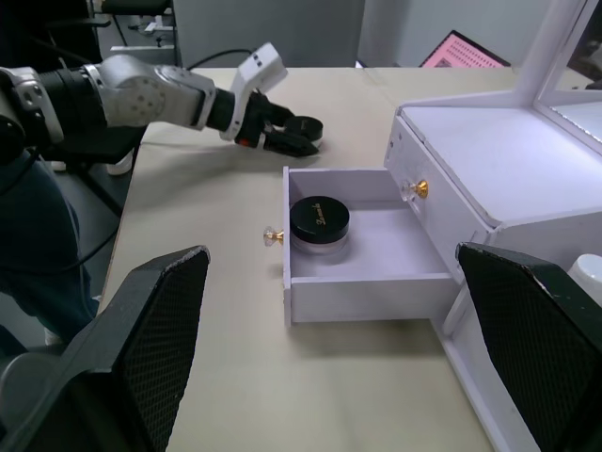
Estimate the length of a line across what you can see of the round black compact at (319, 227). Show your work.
Physical span ≈ 5.3 cm
Edges: (319, 196), (319, 253)
Apparent span = 253 - 196 = 57 px
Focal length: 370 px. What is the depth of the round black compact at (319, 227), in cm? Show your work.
Distance = focal length * physical span / apparent span = 370 * 5.3 / 57 = 34.4 cm
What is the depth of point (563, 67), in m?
0.317
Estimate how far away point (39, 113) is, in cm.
32.6
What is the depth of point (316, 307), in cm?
27.3
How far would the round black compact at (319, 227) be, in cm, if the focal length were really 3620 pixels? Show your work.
Distance = focal length * physical span / apparent span = 3620 * 5.3 / 57 = 336.6 cm
